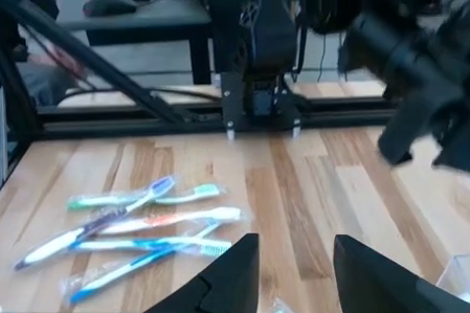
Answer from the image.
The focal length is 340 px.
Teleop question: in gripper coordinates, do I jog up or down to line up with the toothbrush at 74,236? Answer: Down.
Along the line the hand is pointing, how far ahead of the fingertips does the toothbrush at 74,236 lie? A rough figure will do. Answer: 23cm.
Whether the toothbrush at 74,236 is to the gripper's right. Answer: No.
